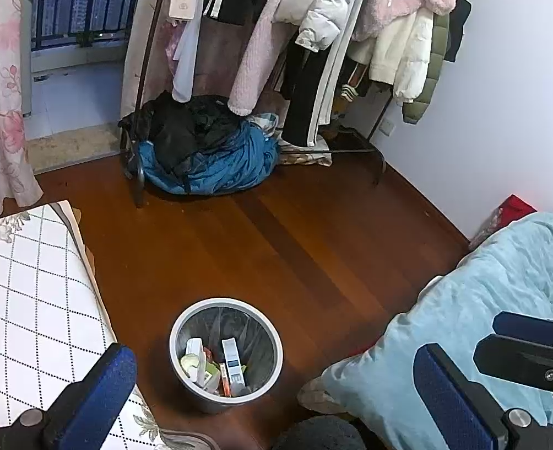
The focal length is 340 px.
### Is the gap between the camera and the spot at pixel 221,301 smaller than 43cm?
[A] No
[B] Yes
A

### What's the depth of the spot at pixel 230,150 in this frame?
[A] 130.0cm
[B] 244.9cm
A

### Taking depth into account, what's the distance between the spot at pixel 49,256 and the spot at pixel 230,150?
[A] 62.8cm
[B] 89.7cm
B

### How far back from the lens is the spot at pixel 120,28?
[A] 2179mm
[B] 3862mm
A

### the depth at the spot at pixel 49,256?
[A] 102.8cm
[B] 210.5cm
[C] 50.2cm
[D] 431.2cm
C

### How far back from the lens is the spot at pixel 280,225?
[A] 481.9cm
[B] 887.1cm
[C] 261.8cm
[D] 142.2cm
D

